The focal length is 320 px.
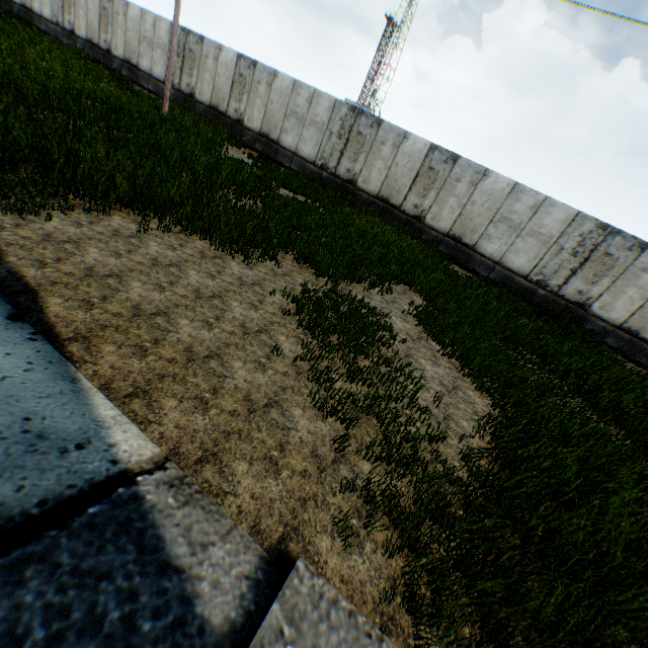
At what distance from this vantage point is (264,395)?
395 cm

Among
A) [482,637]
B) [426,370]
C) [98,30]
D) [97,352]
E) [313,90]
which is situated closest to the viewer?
[482,637]

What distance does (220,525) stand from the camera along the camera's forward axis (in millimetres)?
2604

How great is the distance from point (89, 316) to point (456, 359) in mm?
6323

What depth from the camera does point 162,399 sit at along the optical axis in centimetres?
336

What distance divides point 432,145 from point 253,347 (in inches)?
512

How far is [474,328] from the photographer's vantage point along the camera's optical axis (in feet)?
27.0

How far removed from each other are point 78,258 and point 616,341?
663 inches

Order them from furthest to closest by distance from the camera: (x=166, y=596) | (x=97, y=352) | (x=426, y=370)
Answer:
1. (x=426, y=370)
2. (x=97, y=352)
3. (x=166, y=596)

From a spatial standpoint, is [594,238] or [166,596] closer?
[166,596]

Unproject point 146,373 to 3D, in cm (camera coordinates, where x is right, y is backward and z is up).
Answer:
(-194, -354, -54)

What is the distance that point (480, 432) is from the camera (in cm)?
483

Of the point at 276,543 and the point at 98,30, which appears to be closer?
the point at 276,543

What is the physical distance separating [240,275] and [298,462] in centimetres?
379

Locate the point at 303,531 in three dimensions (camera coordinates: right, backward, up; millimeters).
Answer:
(-183, -2857, -1826)

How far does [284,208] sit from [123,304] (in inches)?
261

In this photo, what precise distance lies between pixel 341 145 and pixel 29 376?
1552cm

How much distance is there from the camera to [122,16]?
18828mm

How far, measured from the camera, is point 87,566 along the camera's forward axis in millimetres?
1936

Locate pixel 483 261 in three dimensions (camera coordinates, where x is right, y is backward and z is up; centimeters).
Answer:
(680, -1382, 266)

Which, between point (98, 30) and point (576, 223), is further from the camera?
point (98, 30)

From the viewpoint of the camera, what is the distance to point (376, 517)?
323cm

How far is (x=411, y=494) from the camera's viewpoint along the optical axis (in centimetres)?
362
